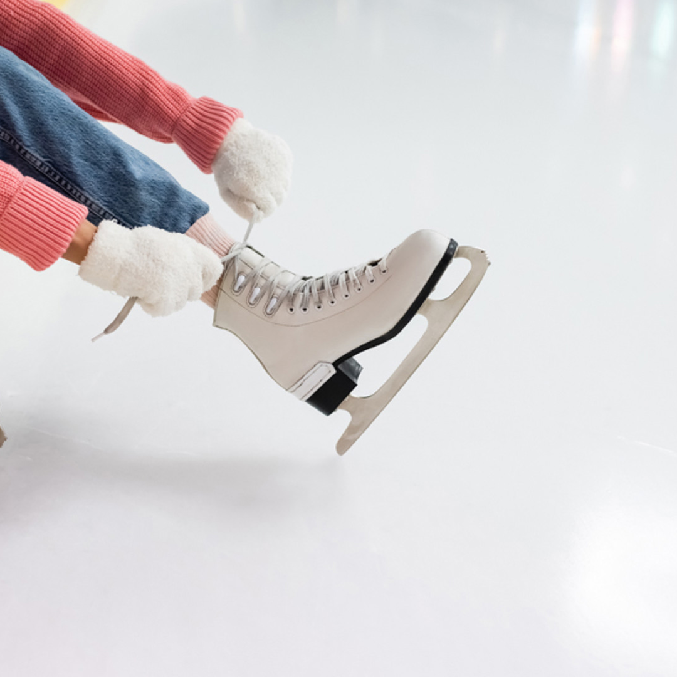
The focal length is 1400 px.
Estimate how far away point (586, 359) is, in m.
1.775
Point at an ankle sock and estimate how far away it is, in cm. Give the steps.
Position in the image: (214, 244)
Edge pixels: (207, 212), (214, 305)
Span in pixels = √((214 − 207)² + (305 − 212)²) = 93 px
Real span ≈ 9.9 cm
Distance from the camera = focal length × real span ÷ span in pixels = 1400 × 9.9 ÷ 93 = 149.0 cm
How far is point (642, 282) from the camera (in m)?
2.006
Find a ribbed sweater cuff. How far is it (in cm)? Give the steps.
Position in the image: (37, 224)
Edge pixels: (1, 248), (73, 201)
Span in pixels = √((73 − 1)² + (248 − 201)²) = 86 px
Real span ≈ 7.9 cm
Distance from the camera = focal length × real span ÷ span in pixels = 1400 × 7.9 ÷ 86 = 128.6 cm
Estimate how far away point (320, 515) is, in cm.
146.8
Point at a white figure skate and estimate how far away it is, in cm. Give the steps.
Position in the image: (342, 320)
Edge pixels: (214, 324), (477, 286)
Span in pixels = √((477 − 214)² + (324 − 286)²) = 266 px
Real span ≈ 28.2 cm
Distance from the camera = focal length × real span ÷ span in pixels = 1400 × 28.2 ÷ 266 = 148.4 cm
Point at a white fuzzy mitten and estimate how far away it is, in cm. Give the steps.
Position in the image: (150, 266)
Edge pixels: (86, 254), (217, 279)
Span in pixels = √((217 − 86)² + (279 − 254)²) = 133 px
Real span ≈ 12.8 cm
Distance from the camera = focal length × real span ÷ span in pixels = 1400 × 12.8 ÷ 133 = 134.7 cm
